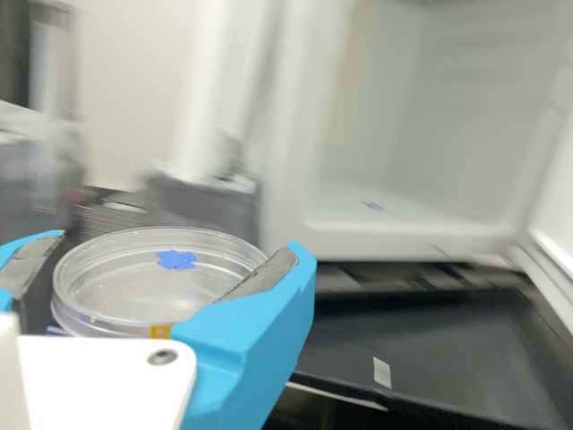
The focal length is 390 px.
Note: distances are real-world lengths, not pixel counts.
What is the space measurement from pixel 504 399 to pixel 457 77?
0.420 meters

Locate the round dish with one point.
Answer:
(134, 285)

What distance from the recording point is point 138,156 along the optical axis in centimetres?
67.5

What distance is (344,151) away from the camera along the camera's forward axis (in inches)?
25.53

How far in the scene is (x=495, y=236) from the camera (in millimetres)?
454

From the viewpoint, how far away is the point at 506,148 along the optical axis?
46.8cm

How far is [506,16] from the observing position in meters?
0.477

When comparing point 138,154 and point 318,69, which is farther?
point 138,154

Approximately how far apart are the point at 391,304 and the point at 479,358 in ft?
0.288

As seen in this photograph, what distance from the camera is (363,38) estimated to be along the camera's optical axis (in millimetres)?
594

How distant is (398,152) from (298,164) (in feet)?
1.181

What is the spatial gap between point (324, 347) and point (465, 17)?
1.589 feet

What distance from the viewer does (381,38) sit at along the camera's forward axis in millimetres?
601

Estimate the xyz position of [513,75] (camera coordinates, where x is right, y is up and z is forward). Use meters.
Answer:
(0.263, 0.164, 0.465)

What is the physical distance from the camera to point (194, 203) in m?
0.310

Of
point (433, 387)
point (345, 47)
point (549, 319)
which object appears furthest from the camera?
point (345, 47)

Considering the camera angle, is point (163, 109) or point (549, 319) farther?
point (163, 109)

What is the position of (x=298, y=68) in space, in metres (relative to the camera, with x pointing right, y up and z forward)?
(0.007, 0.118, 0.315)
